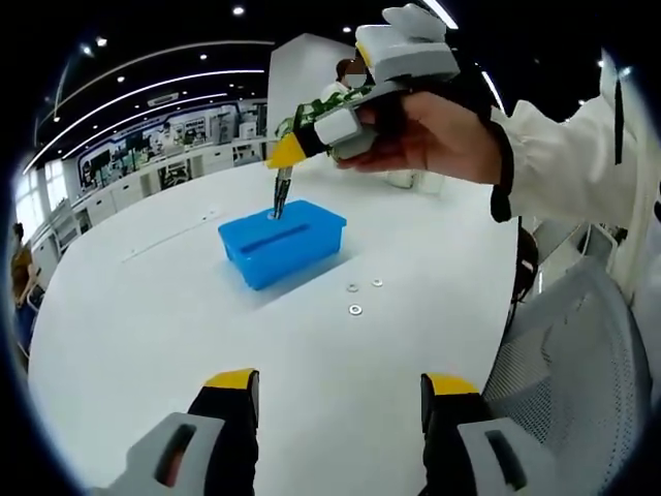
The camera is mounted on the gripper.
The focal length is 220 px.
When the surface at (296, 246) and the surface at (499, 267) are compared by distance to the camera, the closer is the surface at (296, 246).
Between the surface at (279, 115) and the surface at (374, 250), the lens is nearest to the surface at (374, 250).
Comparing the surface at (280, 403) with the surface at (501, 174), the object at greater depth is the surface at (280, 403).
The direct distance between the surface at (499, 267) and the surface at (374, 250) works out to 10.2 inches.
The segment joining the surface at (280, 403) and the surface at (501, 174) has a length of 10.5 inches.
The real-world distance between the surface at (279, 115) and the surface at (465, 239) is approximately 125.8 inches.
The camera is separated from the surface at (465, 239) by 16.7 inches.
